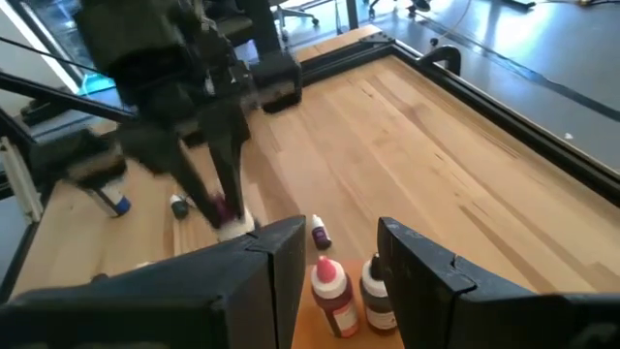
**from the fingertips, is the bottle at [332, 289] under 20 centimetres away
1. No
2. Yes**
2

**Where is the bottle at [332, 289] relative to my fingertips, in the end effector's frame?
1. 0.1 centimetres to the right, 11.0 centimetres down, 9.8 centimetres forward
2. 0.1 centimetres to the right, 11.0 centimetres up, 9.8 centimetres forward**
1

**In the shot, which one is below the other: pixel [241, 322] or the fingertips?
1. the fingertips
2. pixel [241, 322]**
2

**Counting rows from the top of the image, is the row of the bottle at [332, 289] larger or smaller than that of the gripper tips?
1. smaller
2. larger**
2

